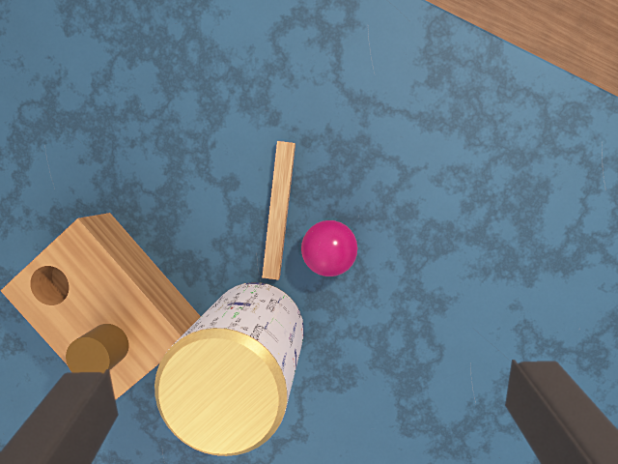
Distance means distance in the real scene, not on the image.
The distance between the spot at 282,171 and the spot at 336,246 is 7.1 centimeters.
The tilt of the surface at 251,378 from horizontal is 0 deg.
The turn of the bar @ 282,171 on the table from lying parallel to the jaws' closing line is 82 deg.
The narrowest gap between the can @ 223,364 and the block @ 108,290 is 0.5 centimeters.
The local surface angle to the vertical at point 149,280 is 0 deg.
